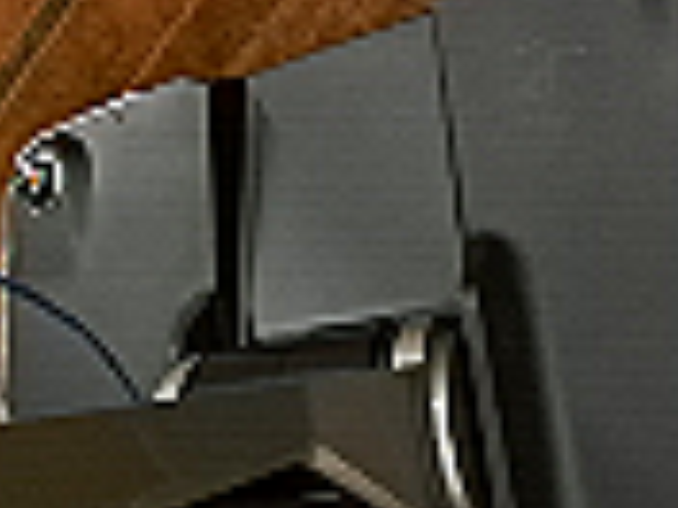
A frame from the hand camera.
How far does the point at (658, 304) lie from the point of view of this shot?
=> Roughly 374 millimetres.
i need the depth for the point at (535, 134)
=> 421 millimetres from the camera.
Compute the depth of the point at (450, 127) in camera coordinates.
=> The point at (450, 127) sits about 450 millimetres away.
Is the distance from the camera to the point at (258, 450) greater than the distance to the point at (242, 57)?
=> no
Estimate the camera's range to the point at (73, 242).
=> I'd estimate 585 millimetres.
